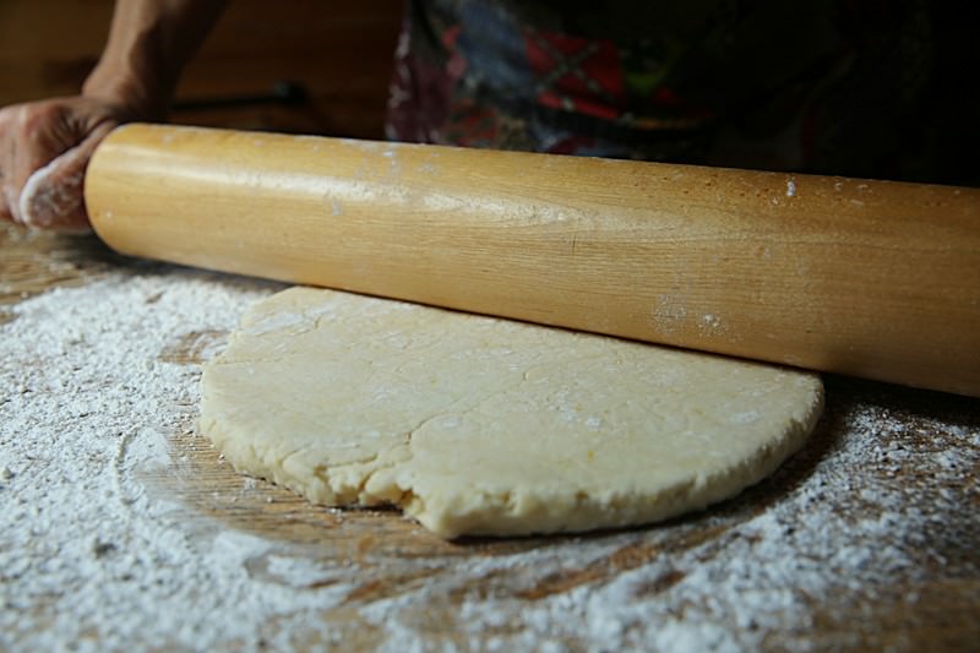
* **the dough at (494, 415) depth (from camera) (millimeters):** 470
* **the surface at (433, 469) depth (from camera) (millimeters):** 445
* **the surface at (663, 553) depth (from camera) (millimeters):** 434
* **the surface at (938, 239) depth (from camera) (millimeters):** 464
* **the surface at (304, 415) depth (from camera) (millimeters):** 473
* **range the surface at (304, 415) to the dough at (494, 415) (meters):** 0.068
